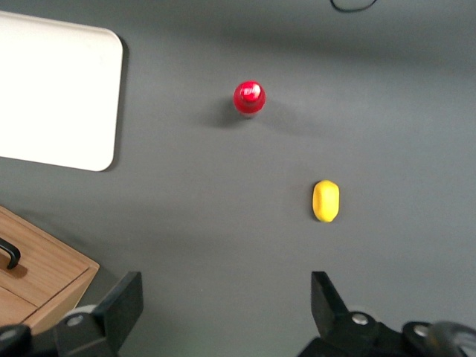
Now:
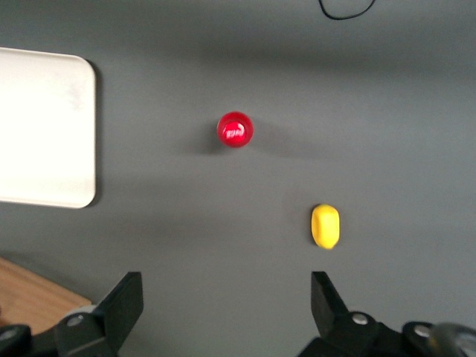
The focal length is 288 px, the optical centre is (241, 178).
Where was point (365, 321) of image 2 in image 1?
on the gripper
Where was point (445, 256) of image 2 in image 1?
[437, 238]
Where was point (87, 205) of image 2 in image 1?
[104, 170]
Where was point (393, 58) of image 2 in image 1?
[392, 49]
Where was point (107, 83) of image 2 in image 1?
[133, 57]
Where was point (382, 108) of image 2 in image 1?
[382, 94]
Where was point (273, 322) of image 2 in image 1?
[272, 294]
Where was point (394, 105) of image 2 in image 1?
[393, 92]
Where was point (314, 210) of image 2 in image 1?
[317, 185]
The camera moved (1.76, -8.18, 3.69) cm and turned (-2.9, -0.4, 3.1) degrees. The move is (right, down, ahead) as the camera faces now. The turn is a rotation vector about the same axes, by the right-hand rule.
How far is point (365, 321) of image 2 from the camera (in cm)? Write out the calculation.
Match in image 1: it moves with the camera, so can't triangulate
Estimated depth ≈ 9.3 cm
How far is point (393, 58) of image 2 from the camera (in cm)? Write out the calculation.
Match in image 1: (392, 49)
Lens distortion: small
Without the rotation = (392, 49) rotated by (2.9, 0.4, -3.1) degrees = (391, 22)
Disparity in y = 22 - 58 = -36 px
Pixels from centre = 22 - 178 = -156 px
Depth = (focal length × move down - pixels from centre × move ahead) / disparity = (288 × (-8.18) - (-156) × 3.69) / (-36) = (-2355.84 - (-575.64)) / (-36) = -1780.2 / (-36) = 49.5 cm
